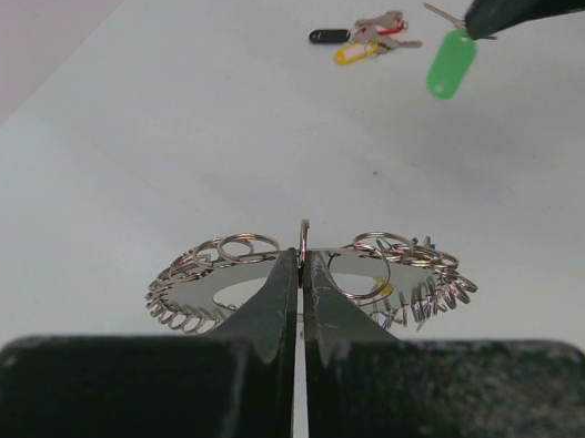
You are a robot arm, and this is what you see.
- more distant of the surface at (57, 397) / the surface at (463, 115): The surface at (463, 115).
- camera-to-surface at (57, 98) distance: 570mm.
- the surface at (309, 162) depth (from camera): 442mm.
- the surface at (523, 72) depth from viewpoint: 417mm.
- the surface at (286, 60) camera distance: 496mm.
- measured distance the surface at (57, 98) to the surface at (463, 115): 503mm.
